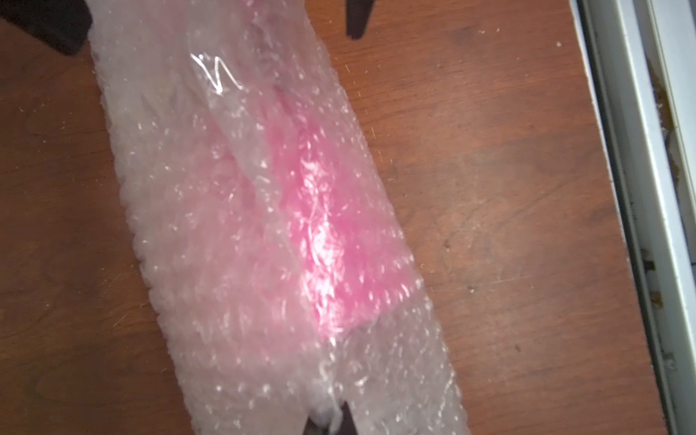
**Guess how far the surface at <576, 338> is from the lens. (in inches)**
Close to 7.2 inches.

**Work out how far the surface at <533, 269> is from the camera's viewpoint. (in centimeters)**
Roughly 18.5 centimeters from the viewpoint.

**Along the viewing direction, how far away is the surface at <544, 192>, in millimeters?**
Looks like 189 millimeters.

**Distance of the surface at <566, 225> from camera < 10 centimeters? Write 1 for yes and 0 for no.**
0

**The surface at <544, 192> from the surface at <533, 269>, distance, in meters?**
I'd say 0.041 meters.

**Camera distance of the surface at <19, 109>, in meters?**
I'd say 0.189 meters.

